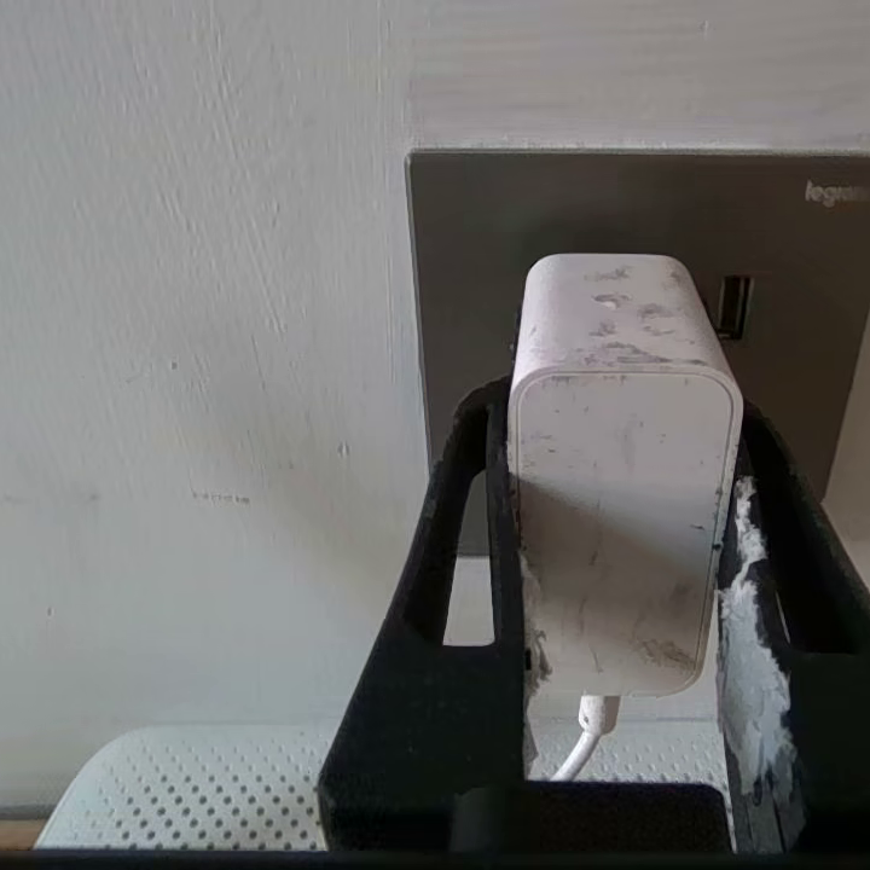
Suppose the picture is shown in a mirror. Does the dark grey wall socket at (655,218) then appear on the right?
No
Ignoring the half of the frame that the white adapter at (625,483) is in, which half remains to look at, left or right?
Left
